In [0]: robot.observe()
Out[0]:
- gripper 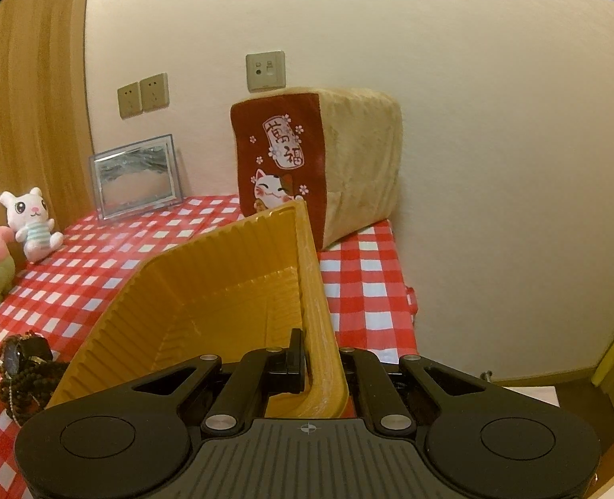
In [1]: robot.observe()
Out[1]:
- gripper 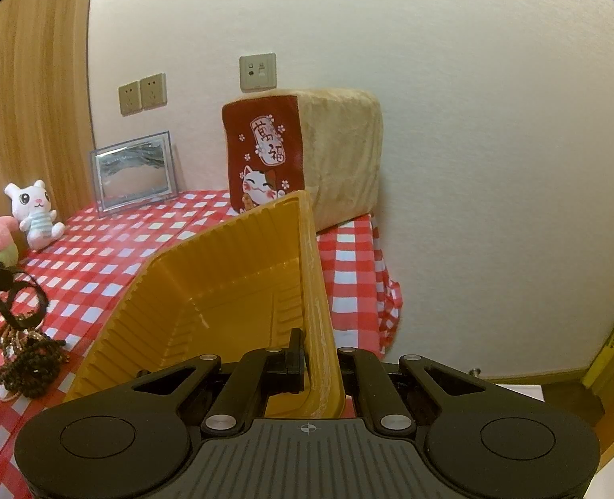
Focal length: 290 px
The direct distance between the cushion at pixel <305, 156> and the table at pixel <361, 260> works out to 6 inches.
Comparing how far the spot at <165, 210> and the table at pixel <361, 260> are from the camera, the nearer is the table at pixel <361, 260>.
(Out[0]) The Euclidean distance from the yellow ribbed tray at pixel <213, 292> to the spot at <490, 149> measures 24 inches.
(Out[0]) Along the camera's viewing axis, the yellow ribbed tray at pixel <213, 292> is 12 inches out.
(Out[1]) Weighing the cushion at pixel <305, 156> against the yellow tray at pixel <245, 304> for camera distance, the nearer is the yellow tray.
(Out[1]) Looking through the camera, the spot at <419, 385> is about 3 inches away.
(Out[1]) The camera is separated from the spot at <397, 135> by 24 inches.
